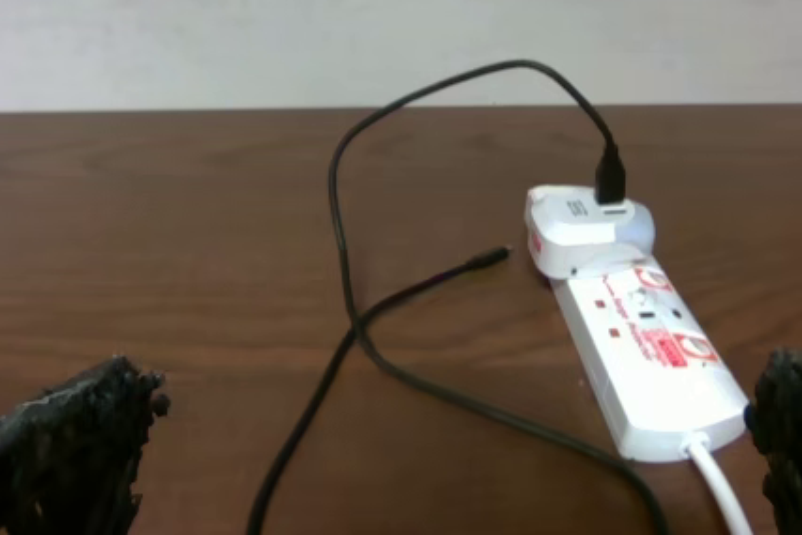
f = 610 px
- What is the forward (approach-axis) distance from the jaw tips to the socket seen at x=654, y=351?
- 16.7 cm
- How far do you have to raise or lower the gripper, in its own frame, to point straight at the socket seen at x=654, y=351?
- 12.3 cm down
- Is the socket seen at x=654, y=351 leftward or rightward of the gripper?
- right
